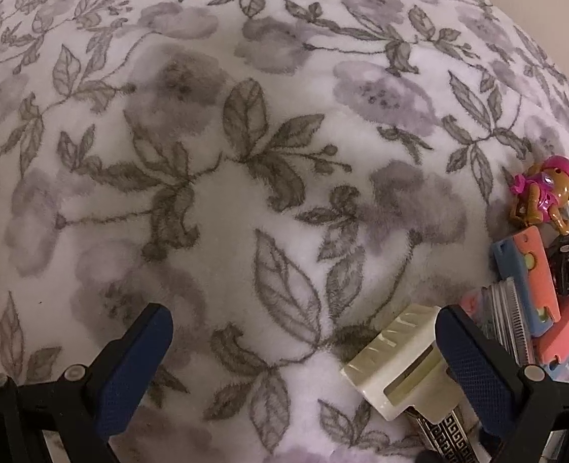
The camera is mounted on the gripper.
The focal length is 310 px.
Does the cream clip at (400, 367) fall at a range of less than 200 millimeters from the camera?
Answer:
yep
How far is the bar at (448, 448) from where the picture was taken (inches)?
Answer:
4.5
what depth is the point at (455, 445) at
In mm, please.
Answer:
113
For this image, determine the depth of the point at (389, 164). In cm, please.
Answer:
17.1
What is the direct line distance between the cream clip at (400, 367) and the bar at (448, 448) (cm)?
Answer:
6.2
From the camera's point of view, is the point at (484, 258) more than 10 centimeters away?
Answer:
yep
